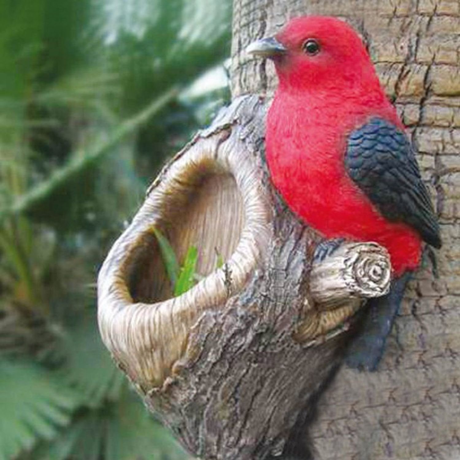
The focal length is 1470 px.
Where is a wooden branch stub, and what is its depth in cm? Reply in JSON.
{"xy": [351, 274], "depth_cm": 66.1}
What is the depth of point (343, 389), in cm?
72.5
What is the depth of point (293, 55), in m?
0.68
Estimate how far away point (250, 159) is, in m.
0.71
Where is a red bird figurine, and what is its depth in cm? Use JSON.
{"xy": [346, 157], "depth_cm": 67.5}
